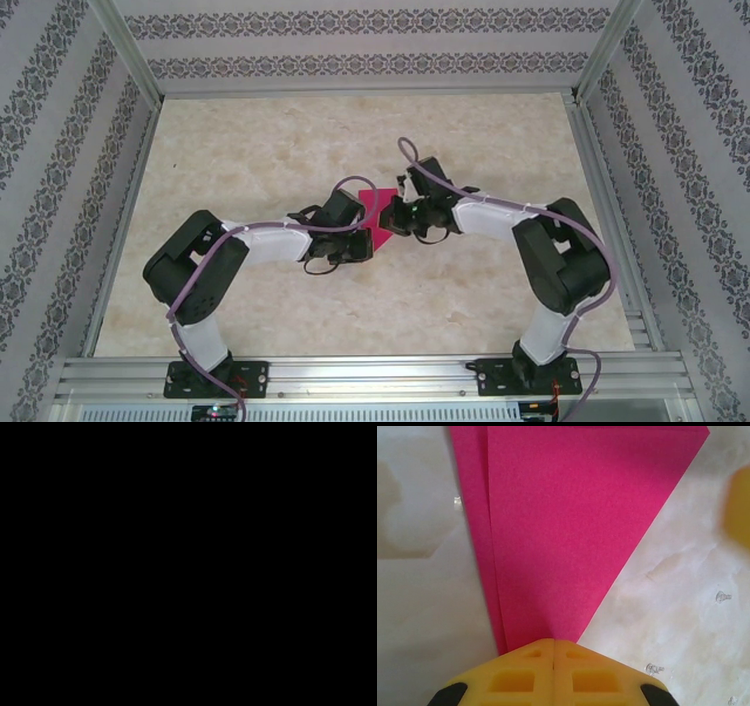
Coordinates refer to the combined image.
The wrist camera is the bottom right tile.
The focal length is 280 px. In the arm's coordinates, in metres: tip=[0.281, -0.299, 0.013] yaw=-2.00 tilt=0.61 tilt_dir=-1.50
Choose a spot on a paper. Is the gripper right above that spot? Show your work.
Paper: at (578, 521)
Spot straight below the gripper: (551, 651)
Offset right in the image: about 0.009 m
Offset up in the image: about 0.044 m
Image right, in the arm's axes = (cos(yaw), sin(yaw)) = (cos(-2.00), sin(-2.00)) = (-0.416, -0.909)
Image up, in the arm's axes = (-sin(yaw), cos(yaw)) = (0.909, -0.416)
Move = offset right * image right + offset up * image up = 0.009 * (-0.416, -0.909) + 0.044 * (0.909, -0.416) = (0.036, -0.026) m
Target = tip + move = (0.281, -0.299) + (0.036, -0.026) = (0.317, -0.325) m
Length of the move = sqrt(0.036^2 + (-0.026)^2) = 0.044 m
Lined up (within 0.02 m)? 0.044 >= 0.02, so no
